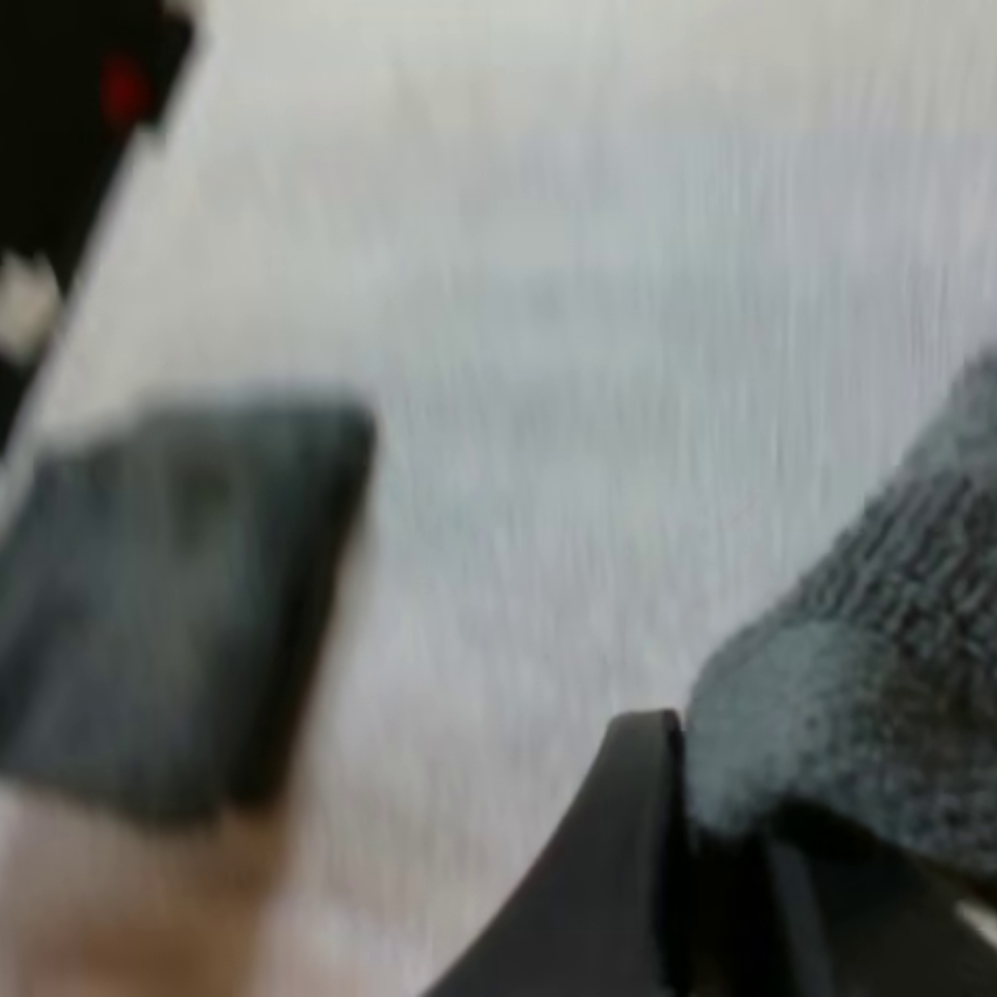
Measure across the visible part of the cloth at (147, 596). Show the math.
True size ≈ 13.7 cm
Opposite edges: (91, 801), (200, 409)
Size in the image = √((200 - 91)² + (801 - 409)²) = 407 px
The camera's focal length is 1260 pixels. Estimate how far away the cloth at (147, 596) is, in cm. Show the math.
Distance from the camera = focal length · true size / size in the image = 1260 · 13.7 / 407 = 42.4 cm
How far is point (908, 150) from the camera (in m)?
0.386
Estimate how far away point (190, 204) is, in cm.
58.4
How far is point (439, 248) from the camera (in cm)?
48.5
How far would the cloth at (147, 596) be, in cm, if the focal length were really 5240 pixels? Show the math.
Distance from the camera = focal length · true size / size in the image = 5240 · 13.7 / 407 = 176.4 cm
